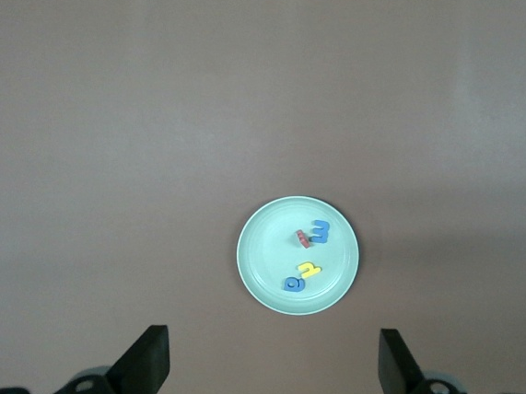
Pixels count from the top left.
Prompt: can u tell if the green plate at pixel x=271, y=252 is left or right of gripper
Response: left

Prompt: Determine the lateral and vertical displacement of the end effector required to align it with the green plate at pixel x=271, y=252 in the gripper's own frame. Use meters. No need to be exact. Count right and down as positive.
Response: -0.04, 0.05

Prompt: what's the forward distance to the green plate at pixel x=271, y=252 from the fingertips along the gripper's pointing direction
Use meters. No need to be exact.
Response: 0.44

